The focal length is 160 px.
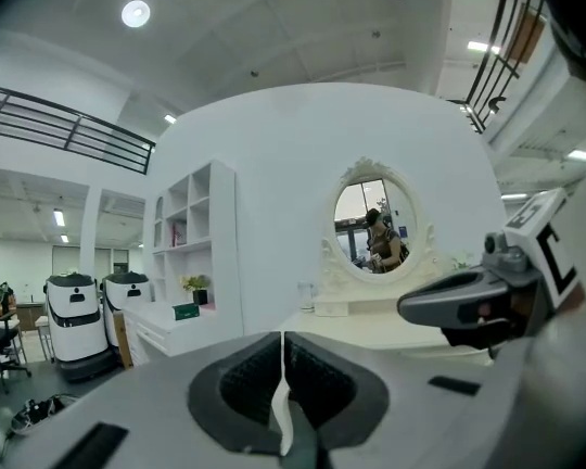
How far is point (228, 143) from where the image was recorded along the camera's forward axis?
1.500 meters

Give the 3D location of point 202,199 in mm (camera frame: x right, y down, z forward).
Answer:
(-690, -283, 1137)

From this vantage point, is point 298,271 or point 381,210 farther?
point 298,271

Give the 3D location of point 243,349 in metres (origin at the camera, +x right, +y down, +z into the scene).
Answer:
(-0.026, 0.063, 0.075)

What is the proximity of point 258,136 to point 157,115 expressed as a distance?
13.910ft

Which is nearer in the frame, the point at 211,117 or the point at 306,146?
the point at 306,146

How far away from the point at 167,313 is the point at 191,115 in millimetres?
2875

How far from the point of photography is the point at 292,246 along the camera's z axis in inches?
42.52

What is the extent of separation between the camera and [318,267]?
0.992 metres

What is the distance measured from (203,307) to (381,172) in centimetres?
150.6

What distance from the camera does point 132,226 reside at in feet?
10.468

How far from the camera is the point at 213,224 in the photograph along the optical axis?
42.20 inches

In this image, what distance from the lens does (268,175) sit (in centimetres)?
123.7

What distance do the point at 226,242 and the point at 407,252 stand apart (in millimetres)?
1182

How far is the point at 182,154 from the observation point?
6.193ft

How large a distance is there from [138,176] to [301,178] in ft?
10.483

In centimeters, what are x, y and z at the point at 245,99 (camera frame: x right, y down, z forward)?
(-50.3, -156.8, 155.3)

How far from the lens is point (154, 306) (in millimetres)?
1023

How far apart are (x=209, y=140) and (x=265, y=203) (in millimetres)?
1246

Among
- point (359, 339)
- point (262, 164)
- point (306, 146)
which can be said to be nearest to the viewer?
point (359, 339)

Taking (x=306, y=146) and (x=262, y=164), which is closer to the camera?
(x=306, y=146)

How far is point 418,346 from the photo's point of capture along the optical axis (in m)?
0.375

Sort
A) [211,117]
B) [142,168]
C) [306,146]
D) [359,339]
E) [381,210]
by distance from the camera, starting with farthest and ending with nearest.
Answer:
[142,168], [211,117], [306,146], [381,210], [359,339]
